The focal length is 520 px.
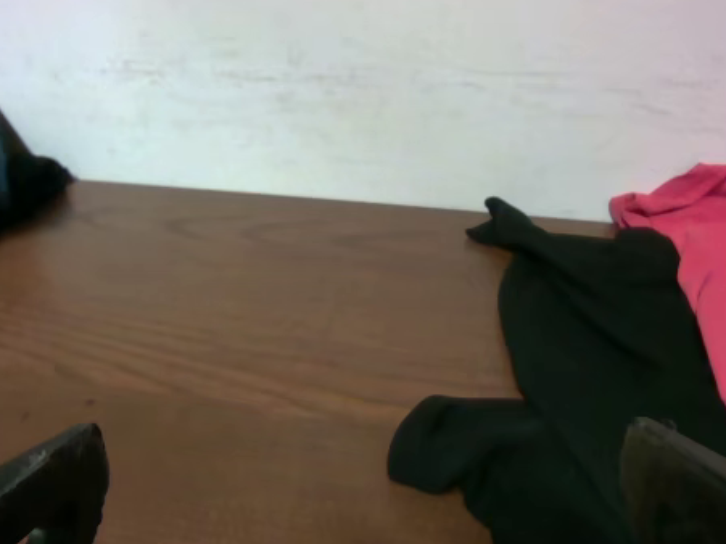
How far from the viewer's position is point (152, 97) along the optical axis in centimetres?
60.8

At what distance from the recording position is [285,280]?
18.63 inches

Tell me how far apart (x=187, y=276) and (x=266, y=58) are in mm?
252

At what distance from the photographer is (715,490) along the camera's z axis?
7.0 centimetres

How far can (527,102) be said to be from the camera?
53.3 centimetres

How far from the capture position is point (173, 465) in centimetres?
29.8

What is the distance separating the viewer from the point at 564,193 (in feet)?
1.89

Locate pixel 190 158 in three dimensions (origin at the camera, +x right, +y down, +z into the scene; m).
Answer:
(-0.211, -0.139, 0.639)

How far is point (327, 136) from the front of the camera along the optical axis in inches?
23.13

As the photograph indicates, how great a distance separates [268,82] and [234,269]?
22.1 centimetres

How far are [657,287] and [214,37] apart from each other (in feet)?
1.64

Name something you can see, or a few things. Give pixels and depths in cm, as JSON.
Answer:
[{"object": "black shirt", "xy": [575, 387], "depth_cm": 33.5}]

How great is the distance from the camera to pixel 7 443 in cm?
30.9

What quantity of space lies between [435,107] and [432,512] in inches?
16.14

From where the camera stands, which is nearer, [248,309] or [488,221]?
[248,309]

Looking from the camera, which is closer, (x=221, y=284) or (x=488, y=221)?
(x=221, y=284)

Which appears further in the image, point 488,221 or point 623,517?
point 488,221

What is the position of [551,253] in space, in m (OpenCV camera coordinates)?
(0.171, -0.017, 0.475)
